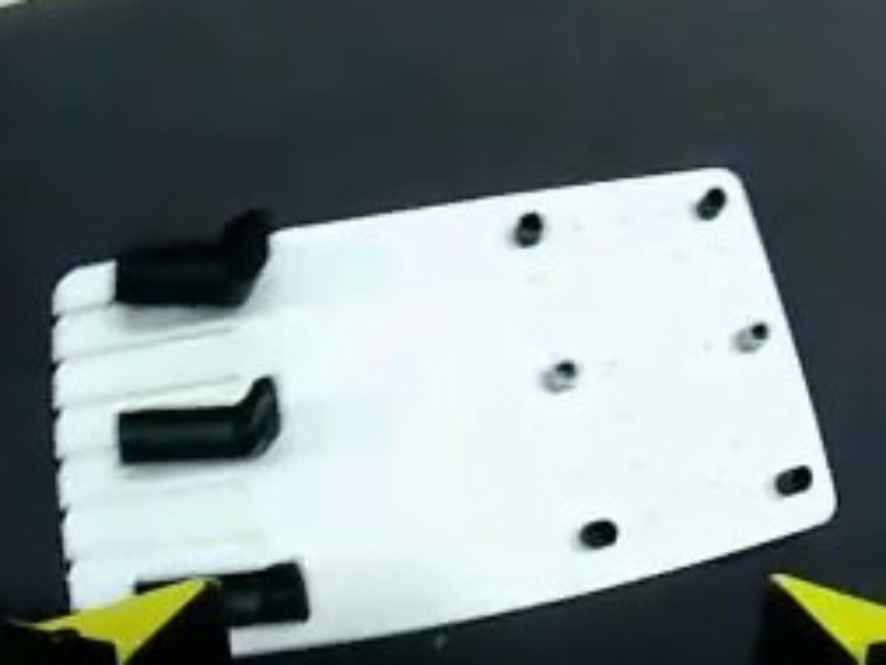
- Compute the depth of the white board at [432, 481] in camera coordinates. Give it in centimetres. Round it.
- about 26 cm
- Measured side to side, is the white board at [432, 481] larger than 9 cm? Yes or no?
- yes
